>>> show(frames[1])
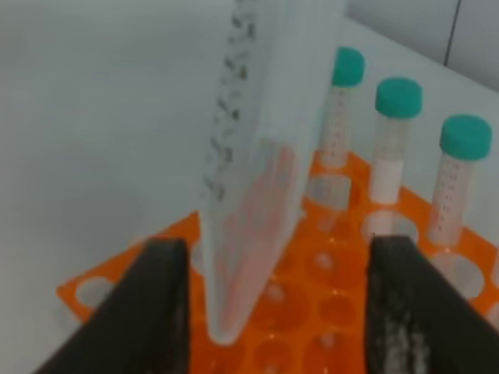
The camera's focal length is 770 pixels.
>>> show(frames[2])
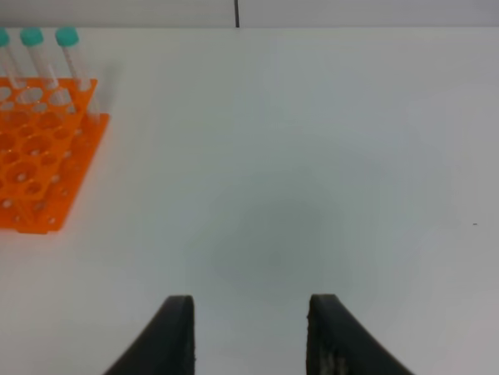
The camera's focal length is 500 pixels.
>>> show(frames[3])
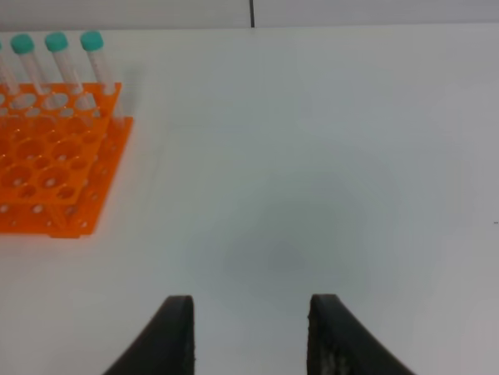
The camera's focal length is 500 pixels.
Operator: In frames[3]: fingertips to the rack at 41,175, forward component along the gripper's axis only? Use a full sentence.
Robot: Ignoring sideways offset, the rack at 41,175 is ahead of the fingertips along the gripper's pointing direction by 323 mm.
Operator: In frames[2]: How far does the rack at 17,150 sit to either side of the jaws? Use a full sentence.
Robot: Measured sideways from the fingers, the position of the rack at 17,150 is 196 mm to the left.
